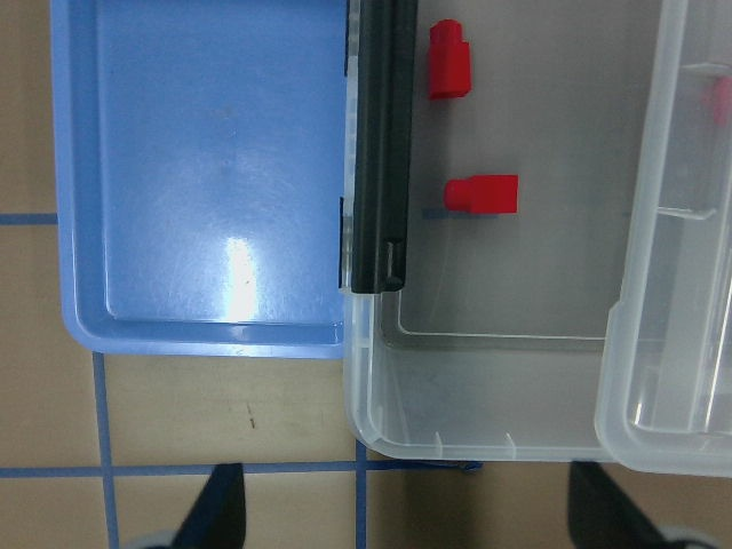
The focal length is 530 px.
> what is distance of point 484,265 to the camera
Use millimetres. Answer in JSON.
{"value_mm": 477}
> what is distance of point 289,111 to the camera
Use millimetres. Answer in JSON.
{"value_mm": 453}
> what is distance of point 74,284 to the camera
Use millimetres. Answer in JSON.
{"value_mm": 444}
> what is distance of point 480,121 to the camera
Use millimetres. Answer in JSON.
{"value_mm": 459}
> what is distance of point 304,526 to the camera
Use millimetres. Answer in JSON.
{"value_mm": 506}
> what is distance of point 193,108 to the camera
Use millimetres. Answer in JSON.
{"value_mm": 450}
